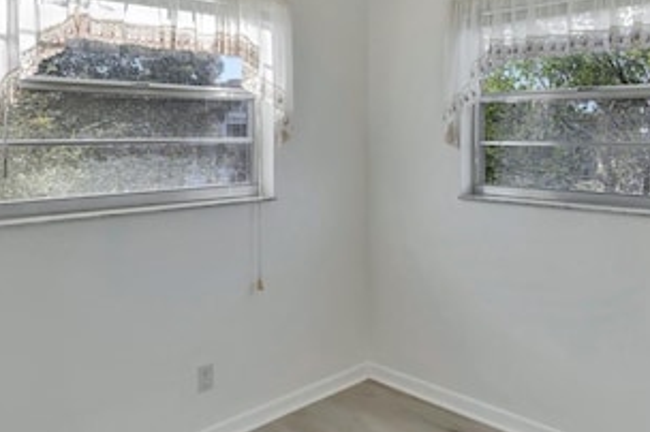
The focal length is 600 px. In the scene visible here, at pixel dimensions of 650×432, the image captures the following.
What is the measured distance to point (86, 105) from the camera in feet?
8.25

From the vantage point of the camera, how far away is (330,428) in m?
3.05

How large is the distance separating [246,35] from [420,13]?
3.11 ft

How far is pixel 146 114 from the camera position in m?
2.67

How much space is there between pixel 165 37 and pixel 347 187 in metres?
1.30

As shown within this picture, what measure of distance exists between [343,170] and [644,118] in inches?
63.2

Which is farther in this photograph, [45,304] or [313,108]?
[313,108]

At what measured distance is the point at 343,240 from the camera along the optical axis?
11.2ft

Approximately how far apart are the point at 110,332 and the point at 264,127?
3.70 feet

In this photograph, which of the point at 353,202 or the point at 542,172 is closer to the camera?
the point at 542,172

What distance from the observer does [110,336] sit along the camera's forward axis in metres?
2.63

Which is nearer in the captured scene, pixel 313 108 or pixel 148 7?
pixel 148 7

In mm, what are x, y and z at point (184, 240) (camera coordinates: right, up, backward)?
(-593, -89, -2786)

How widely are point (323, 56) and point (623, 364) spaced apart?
2068 millimetres

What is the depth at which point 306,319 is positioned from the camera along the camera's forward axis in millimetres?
3299

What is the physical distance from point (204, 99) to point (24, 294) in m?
1.05

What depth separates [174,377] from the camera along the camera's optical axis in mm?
2826

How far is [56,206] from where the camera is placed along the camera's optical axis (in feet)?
8.15

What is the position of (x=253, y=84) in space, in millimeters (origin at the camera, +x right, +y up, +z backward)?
(-327, 634, -2866)

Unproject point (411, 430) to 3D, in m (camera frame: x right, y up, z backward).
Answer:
(0.43, -1.00, -2.98)

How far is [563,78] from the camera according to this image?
8.46ft
